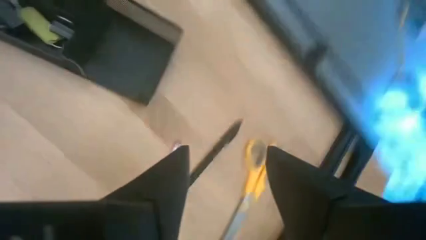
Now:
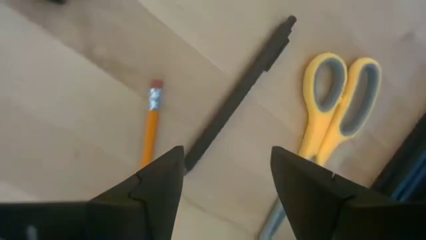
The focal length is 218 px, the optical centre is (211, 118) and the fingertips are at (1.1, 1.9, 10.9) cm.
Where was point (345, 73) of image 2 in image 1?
[266, 148]
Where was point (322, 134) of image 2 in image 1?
[255, 180]
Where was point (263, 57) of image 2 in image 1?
[226, 137]
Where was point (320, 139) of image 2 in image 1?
[253, 184]
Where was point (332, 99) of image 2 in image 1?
[261, 161]
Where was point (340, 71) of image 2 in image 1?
[264, 147]
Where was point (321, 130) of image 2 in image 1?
[255, 178]
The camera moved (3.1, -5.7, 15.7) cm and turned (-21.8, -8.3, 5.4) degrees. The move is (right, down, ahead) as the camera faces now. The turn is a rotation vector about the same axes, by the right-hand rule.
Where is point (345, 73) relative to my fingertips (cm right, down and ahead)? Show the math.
In image 1: (266, 148)
Lens distortion: small
With the camera's turn undone = (266, 148) rotated by (21.8, 8.3, -5.4) degrees = (302, 56)
Shift in x = 302 − 345 = -43 px
Pixels from centre = 302 − 211 = 91 px
Depth = (focal length × move right − pixels from centre × move ahead) / shift = (218 × 3.1 − 91 × 15.7) / (-43) = (675.8 − 1428.7) / (-43) = -752.9 / (-43) = 17.5 cm
Right of the camera = (x − centre x) × depth / focal length = (345 − 211) × 17.5 / 218 = 10.8 cm
Down from the camera = (y − centre y) × depth / focal length = (73 − 118) × 17.5 / 218 = -3.6 cm
From the fingertips = (right, down, depth) − fingertips = (10.8, -3.6, 17.5) − (1.1, 1.9, 10.9) = (9.7, -5.5, 6.6) cm
If I closed now, would that point be between the fingertips? no
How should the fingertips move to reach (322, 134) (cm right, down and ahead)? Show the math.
In image 1: (255, 180)
Lens distortion: small
With the camera's turn undone = (255, 180) rotated by (21.8, 8.3, -5.4) degrees = (289, 90)
Shift in y = 90 − 134 = -44 px
Pixels from centre = 90 − 118 = -28 px
Depth = (focal length × move down − pixels from centre × move ahead) / shift = (218 × (-5.7) − (-28) × 15.7) / (-44) = (-1242.6 − (-439.6)) / (-44) = -803 / (-44) = 18.2 cm
Right of the camera = (x − centre x) × depth / focal length = (322 − 211) × 18.2 / 218 = 9.3 cm
Down from the camera = (y − centre y) × depth / focal length = (134 − 118) × 18.2 / 218 = 1.3 cm
From the fingertips = (right, down, depth) − fingertips = (9.3, 1.3, 18.2) − (1.1, 1.9, 10.9) = (8.2, -0.6, 7.3) cm
If I closed now, would that point be between the fingertips? no
